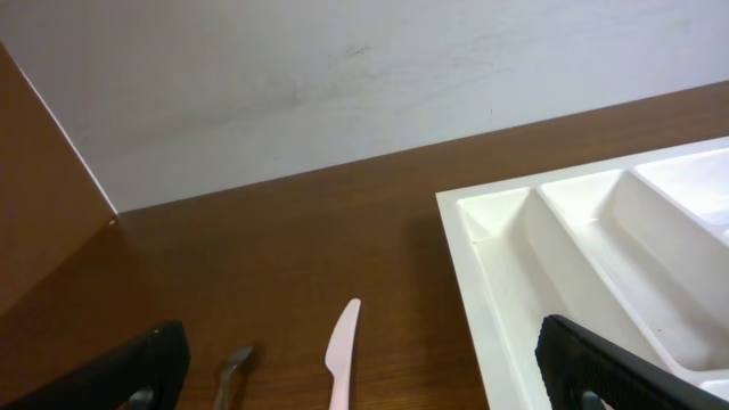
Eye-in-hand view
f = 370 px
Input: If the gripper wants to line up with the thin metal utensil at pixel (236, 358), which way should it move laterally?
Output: Left
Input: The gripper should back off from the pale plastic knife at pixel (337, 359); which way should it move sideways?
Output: Right
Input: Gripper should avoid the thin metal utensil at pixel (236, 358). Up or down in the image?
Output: Up
